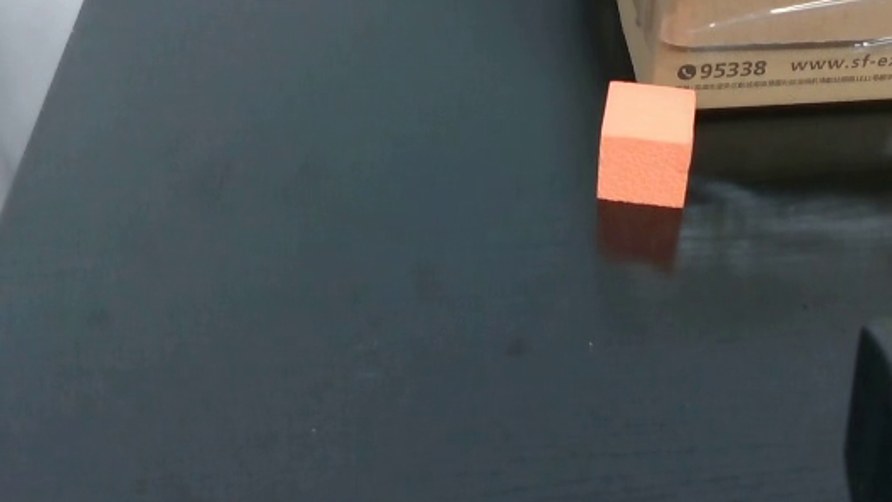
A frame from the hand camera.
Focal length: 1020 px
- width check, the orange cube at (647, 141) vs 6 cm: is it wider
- No
